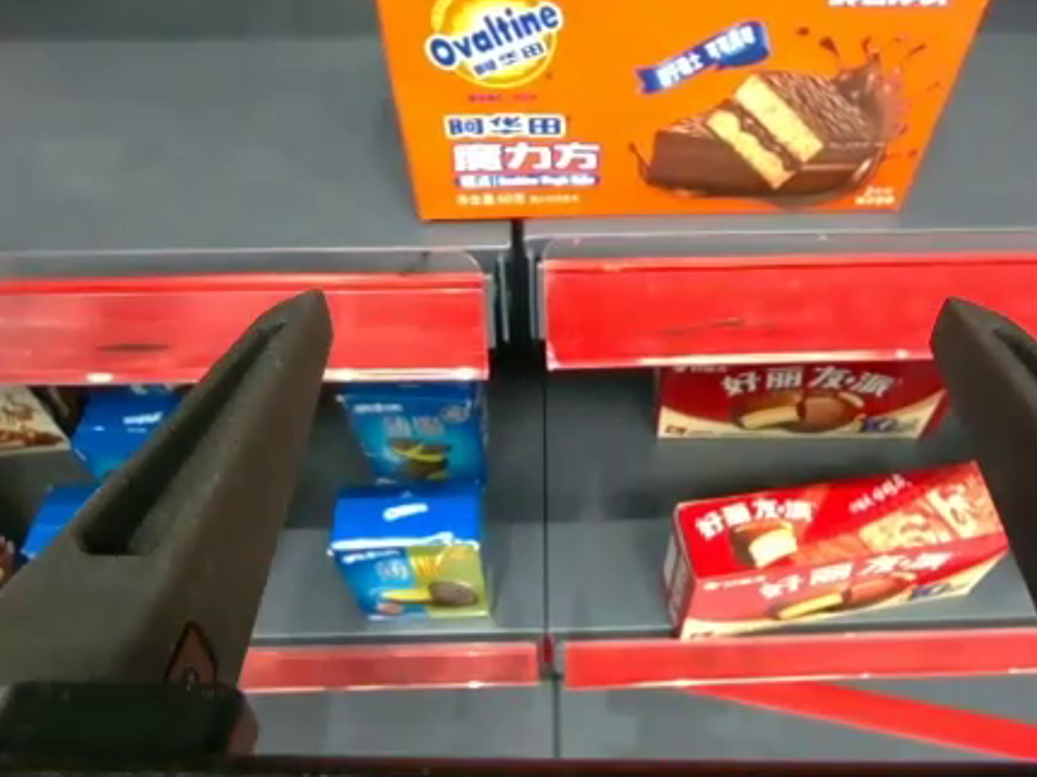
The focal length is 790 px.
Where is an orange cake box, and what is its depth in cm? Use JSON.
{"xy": [662, 63], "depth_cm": 24.6}
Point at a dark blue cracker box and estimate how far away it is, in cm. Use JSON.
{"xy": [417, 419], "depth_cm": 59.8}
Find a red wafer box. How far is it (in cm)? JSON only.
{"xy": [807, 552], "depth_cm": 53.9}
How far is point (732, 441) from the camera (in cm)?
71.5
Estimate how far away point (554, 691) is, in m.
0.691
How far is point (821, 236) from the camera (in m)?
0.288
